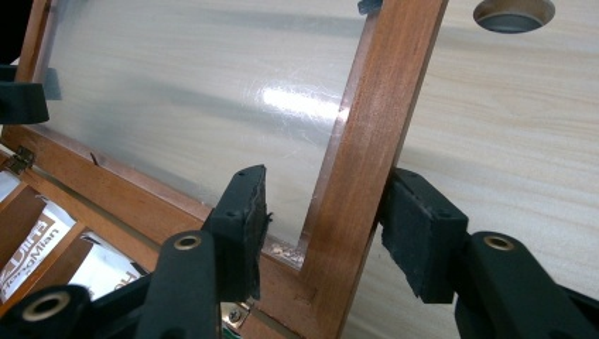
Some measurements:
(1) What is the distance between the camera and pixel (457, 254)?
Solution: 0.069 m
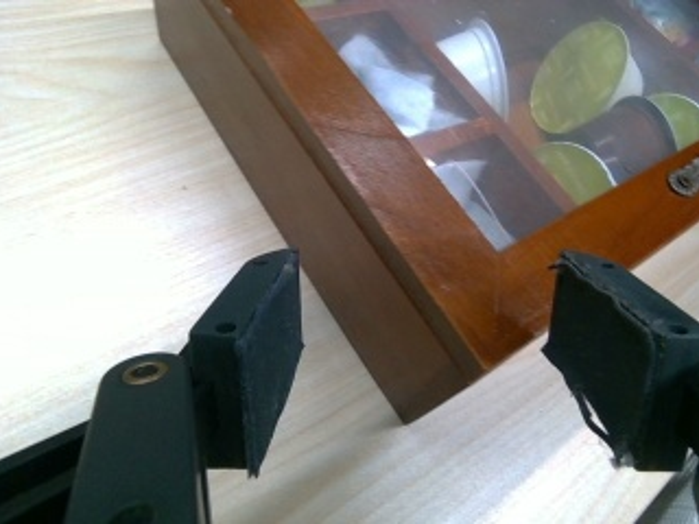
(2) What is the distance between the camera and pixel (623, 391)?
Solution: 0.071 m
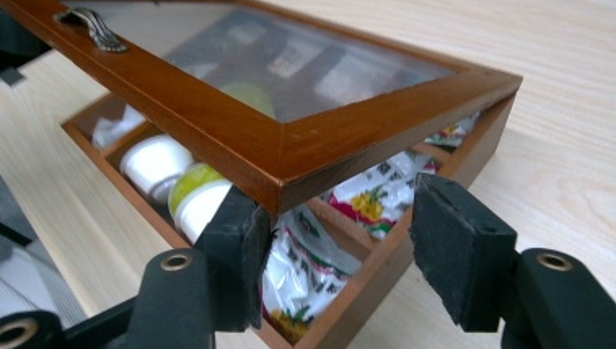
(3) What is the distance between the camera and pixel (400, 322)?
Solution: 0.190 m
